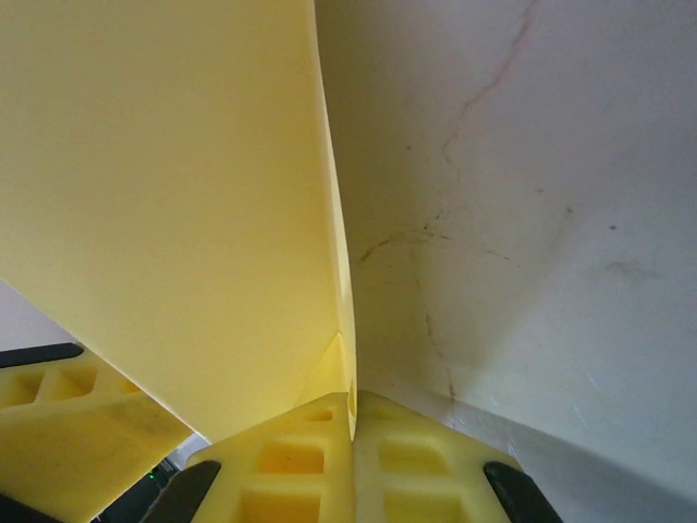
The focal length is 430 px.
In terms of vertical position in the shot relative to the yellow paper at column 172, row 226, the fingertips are further down.
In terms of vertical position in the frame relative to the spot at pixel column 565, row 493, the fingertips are further up.
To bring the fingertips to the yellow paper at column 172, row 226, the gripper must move 4 cm left, 4 cm up and 2 cm forward.
